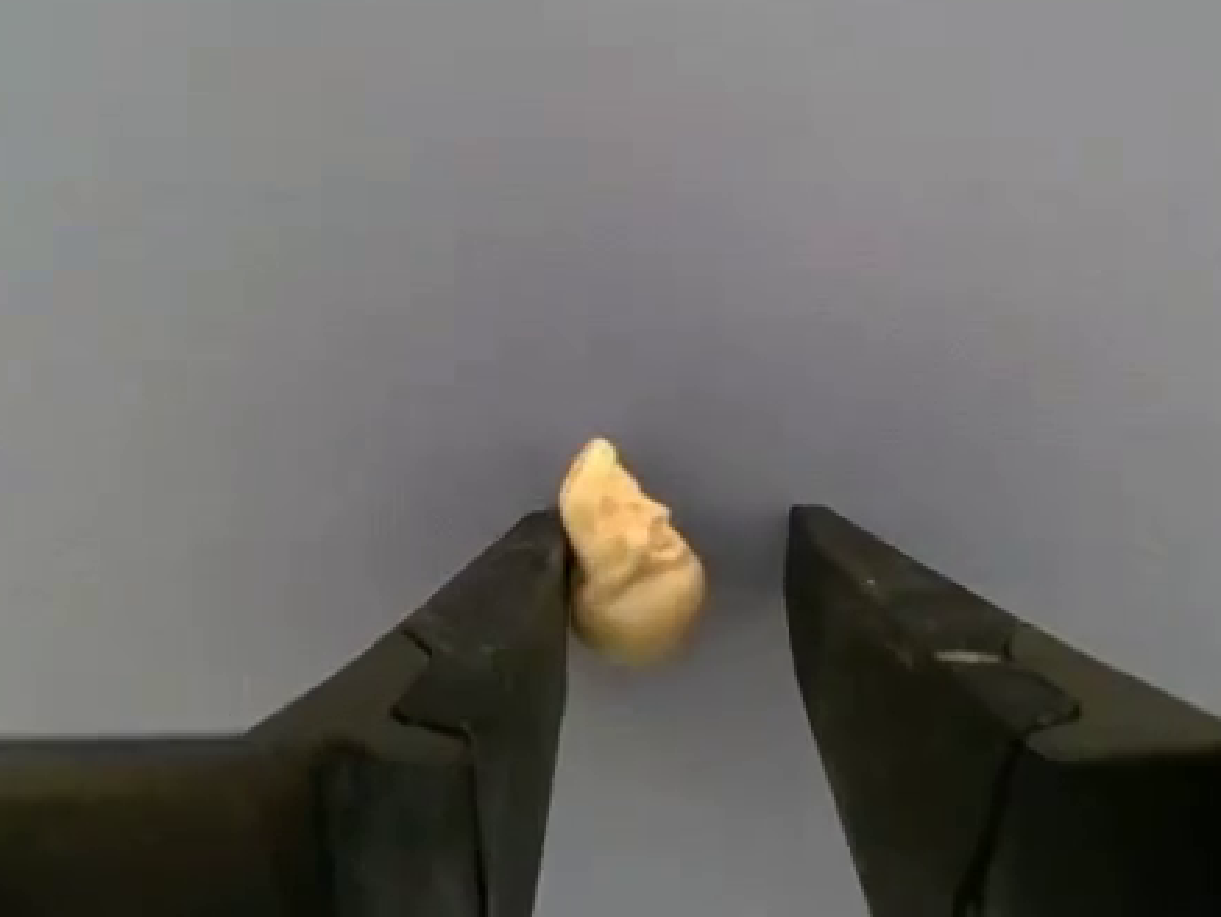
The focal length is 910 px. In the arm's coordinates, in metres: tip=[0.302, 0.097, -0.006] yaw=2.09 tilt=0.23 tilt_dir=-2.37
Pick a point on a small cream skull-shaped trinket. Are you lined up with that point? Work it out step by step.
Small cream skull-shaped trinket: at (631, 556)
Going straight down, the gripper lands at: (672, 563)
Offset right in the picture ≈ -0.005 m
Offset up in the picture ≈ 0.004 m
Picture right, in the arm's axes = (cos(yaw), sin(yaw)) = (cos(2.09), sin(2.09)) = (-0.496, 0.868)
Picture up, in the arm's axes = (-sin(yaw), cos(yaw)) = (-0.868, -0.496)
Move = offset right × picture right + offset up × picture up = -0.005 × (-0.496, 0.868) + 0.004 × (-0.868, -0.496) = (-0.001, -0.006) m
Goal = tip + move = (0.302, 0.097) + (-0.001, -0.006) = (0.301, 0.091) m
Length of the move = √((-0.001)² + (-0.006)²) = 0.006 m
Lined up (within 0.02 m)? 0.006 < 0.02, so yes
